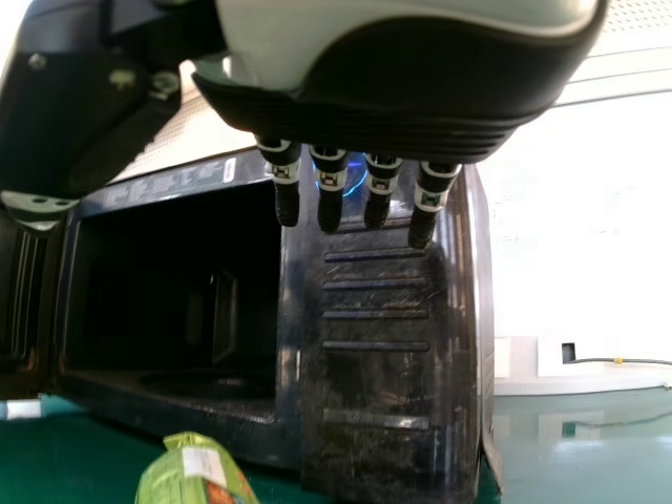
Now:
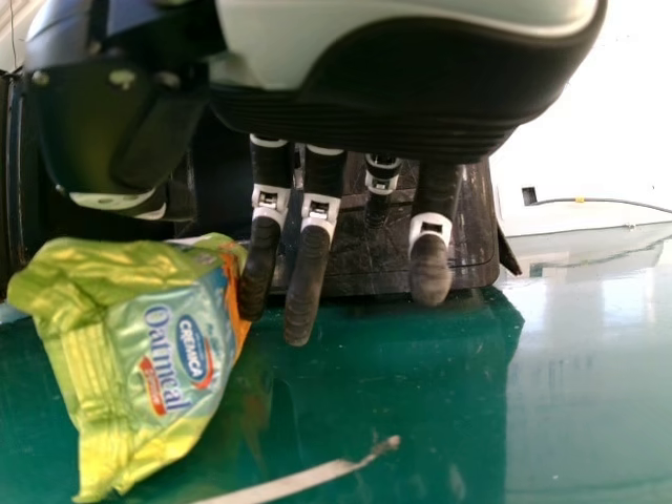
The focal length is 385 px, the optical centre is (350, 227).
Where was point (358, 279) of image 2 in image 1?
[339, 485]
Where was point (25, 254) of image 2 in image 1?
[65, 364]
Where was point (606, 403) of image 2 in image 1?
out of view
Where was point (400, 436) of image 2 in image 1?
out of view
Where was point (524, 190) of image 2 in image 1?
[564, 346]
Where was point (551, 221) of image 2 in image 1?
[588, 380]
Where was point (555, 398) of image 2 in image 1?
out of view
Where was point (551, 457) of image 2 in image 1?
out of view
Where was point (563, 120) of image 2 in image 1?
[610, 274]
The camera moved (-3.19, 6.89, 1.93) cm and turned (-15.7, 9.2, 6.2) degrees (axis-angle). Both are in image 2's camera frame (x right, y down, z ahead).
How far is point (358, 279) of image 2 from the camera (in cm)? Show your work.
Match in image 1: (339, 485)
Lens distortion: too large to triangulate
Estimated depth: about 21.2 cm
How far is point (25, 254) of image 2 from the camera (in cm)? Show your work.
Match in image 1: (65, 364)
Lens distortion: too large to triangulate
Estimated depth: about 29.8 cm
